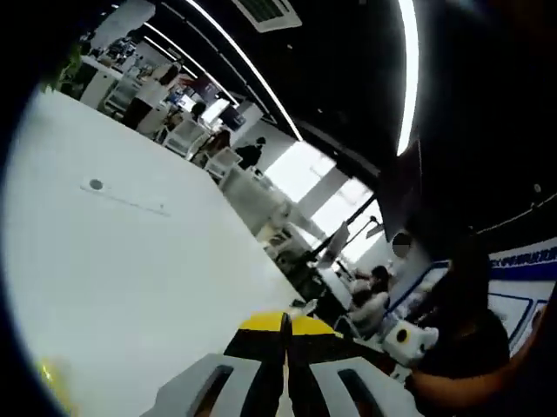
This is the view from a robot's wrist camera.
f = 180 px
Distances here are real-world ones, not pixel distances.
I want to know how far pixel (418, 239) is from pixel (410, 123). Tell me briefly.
9.9 feet or so.
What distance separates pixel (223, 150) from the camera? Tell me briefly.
Looks like 8.1 feet.
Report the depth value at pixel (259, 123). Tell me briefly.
Depth: 19.3 feet.
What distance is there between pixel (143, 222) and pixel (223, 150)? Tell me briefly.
Somewhere around 8.2 feet.
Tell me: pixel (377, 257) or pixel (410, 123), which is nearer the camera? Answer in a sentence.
I'd say pixel (410, 123).
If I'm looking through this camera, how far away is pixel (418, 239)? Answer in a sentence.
The camera is 11.4 feet from pixel (418, 239).
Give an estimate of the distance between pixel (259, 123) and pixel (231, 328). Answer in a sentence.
The distance is about 22.5 feet.
